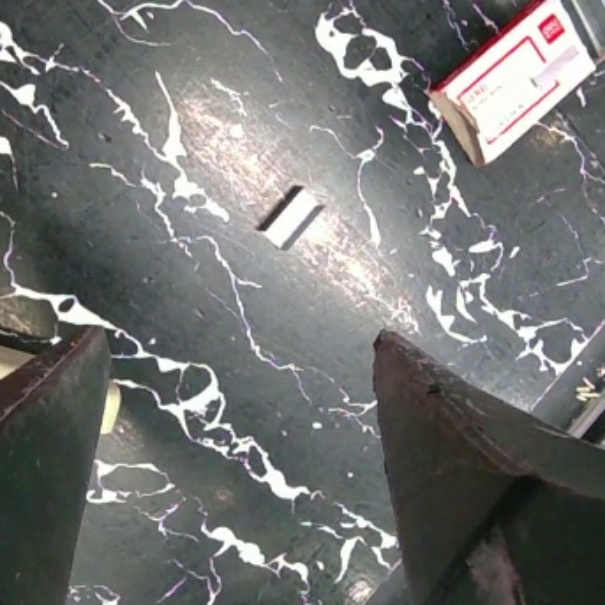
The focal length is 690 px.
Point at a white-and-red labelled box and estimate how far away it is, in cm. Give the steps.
Location: (512, 83)
Endpoints: (455, 133), (574, 27)
Size in pixels = √((574 − 455)² + (133 − 27)²) = 159 px
True size ≈ 6.9 cm
Distance = focal length × true size / size in pixels = 690 × 6.9 / 159 = 29.9 cm
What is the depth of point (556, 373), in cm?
33.3
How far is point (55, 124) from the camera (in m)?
0.263
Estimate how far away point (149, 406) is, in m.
0.287
